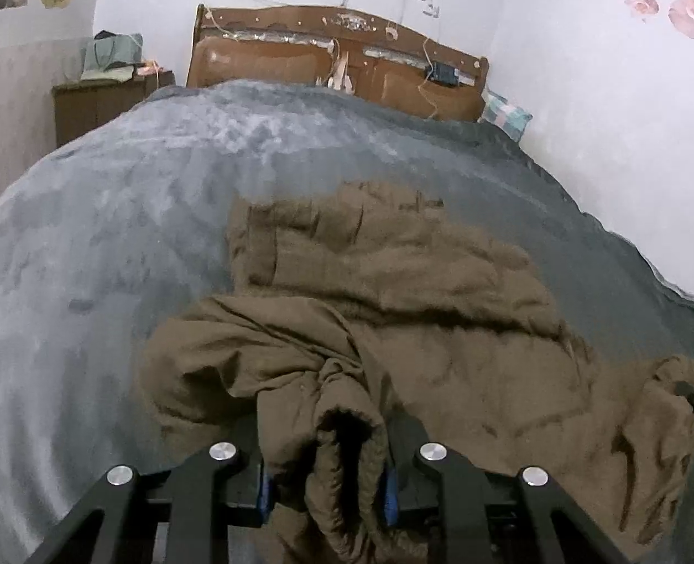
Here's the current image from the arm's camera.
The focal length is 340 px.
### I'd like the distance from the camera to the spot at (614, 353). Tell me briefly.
From the viewpoint of this photo, the spot at (614, 353) is 46.5 cm away.

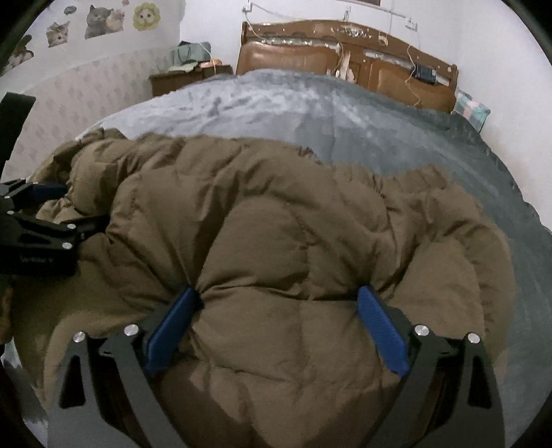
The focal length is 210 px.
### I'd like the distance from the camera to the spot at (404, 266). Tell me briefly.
From the viewpoint of this photo, the spot at (404, 266) is 11.5 cm away.

